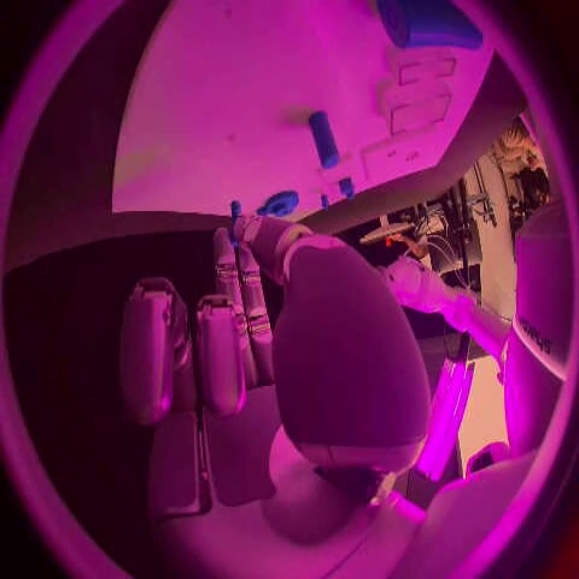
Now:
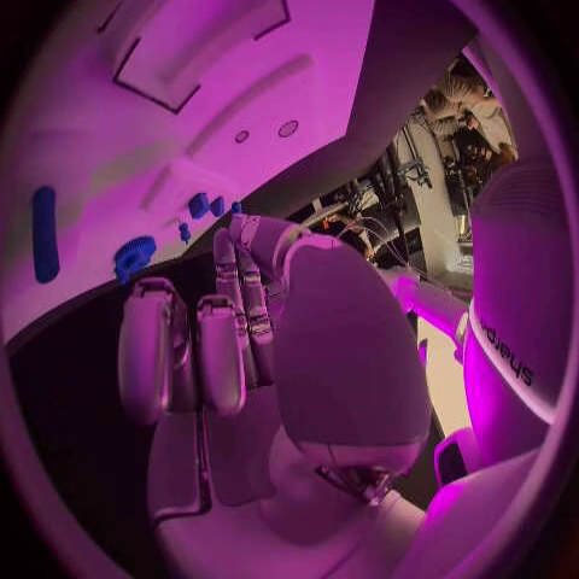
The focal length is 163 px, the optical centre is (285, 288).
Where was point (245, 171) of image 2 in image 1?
[375, 173]
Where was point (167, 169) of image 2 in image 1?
[349, 152]
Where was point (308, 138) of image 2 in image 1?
[415, 162]
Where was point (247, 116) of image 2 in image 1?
[399, 143]
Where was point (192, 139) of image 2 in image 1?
[371, 143]
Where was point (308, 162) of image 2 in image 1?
[406, 178]
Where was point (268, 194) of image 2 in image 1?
[370, 195]
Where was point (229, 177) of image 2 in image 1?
[366, 173]
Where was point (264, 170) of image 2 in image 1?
[382, 176]
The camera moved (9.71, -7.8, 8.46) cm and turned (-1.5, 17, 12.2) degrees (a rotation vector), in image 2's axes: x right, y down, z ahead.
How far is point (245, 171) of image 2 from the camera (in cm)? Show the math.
Match in image 1: (375, 173)
Lens distortion: too large to triangulate
Depth by eye ~ 18.1 cm
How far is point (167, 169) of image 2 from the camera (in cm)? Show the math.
Match in image 1: (349, 152)
Lens distortion: too large to triangulate
Depth by eye ~ 10.1 cm
